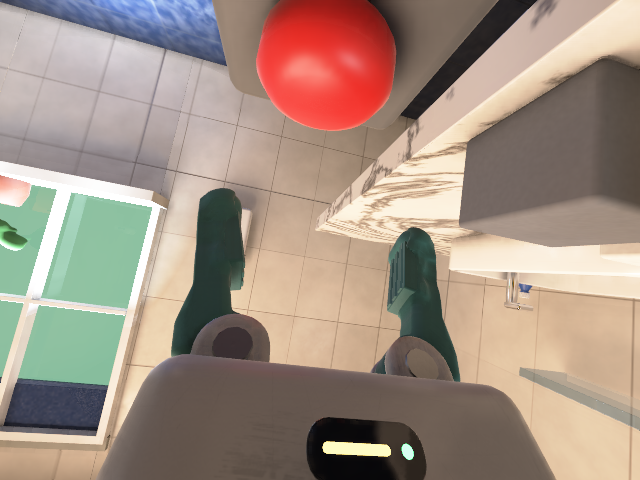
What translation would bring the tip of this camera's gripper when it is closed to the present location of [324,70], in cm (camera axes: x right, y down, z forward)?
(0.1, -6.4, -1.6)

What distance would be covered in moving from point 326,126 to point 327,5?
2.13 inches

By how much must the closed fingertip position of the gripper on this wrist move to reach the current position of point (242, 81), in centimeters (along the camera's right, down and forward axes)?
(-5.0, -9.5, 4.2)

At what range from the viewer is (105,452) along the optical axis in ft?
3.933

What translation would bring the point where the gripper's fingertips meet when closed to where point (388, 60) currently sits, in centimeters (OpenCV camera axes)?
(2.9, -7.2, -1.2)

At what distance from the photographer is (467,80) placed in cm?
22.8

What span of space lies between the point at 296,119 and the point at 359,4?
58 millimetres

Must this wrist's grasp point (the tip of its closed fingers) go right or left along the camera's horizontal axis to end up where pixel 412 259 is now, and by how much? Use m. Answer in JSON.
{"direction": "right", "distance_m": 0.038}

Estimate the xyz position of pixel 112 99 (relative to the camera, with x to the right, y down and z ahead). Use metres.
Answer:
(-1.079, -0.730, 1.335)

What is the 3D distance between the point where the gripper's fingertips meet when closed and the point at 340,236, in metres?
1.377

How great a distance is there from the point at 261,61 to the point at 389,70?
0.058m

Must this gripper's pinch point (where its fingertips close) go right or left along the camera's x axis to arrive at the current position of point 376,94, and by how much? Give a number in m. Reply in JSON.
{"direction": "right", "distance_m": 0.026}

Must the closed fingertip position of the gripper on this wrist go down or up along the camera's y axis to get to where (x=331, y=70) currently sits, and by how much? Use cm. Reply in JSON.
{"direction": "up", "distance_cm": 6.4}

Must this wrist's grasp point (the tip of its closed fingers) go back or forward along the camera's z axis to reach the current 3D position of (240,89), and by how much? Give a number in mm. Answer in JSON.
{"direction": "forward", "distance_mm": 50}

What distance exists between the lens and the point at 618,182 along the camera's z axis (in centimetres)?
14.1

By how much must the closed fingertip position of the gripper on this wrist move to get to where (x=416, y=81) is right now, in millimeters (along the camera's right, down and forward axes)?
(53, -81, 19)

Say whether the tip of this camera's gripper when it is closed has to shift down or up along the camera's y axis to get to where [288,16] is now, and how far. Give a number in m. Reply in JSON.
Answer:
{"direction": "up", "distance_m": 0.082}

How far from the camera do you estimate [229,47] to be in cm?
14.1

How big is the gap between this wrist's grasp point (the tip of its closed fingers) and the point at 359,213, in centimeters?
51.1

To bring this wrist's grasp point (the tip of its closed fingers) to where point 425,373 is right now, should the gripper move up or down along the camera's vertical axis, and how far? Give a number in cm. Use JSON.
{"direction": "down", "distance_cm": 4.1}
